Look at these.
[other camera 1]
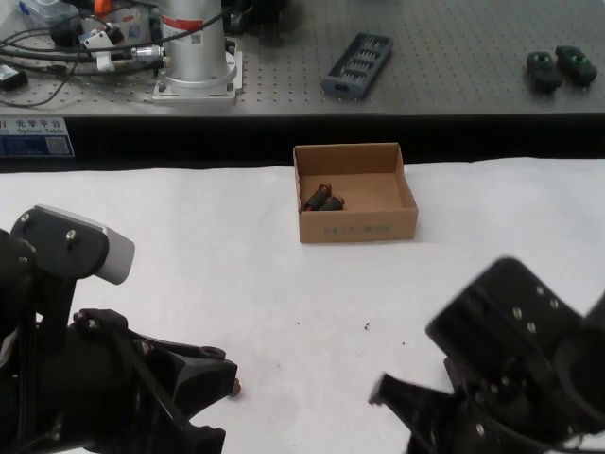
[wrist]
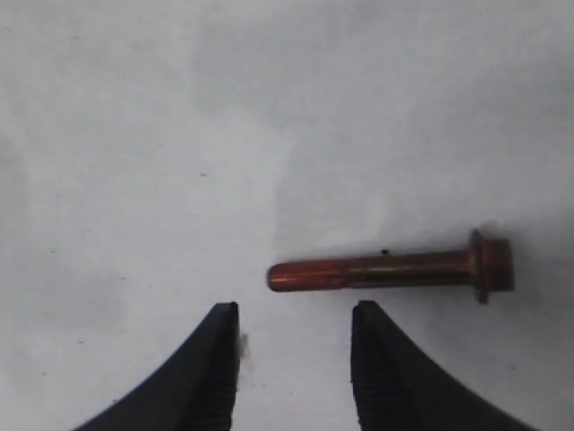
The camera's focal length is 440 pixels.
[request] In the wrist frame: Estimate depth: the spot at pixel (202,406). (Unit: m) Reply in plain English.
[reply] 0.070 m from the camera.
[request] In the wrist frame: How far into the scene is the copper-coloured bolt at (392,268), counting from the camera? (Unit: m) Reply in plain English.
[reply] It's roughly 0.129 m from the lens.
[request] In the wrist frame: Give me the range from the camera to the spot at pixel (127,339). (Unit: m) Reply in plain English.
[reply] Close to 0.186 m.
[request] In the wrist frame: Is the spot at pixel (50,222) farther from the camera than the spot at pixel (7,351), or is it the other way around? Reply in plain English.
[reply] The spot at pixel (7,351) is farther.
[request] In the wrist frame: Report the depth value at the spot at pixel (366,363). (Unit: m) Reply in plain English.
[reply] Its depth is about 0.086 m.
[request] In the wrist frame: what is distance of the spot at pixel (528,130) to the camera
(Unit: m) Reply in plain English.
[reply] I'd say 0.113 m.
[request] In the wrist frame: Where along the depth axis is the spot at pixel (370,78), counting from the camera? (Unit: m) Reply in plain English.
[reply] It's about 0.120 m away.
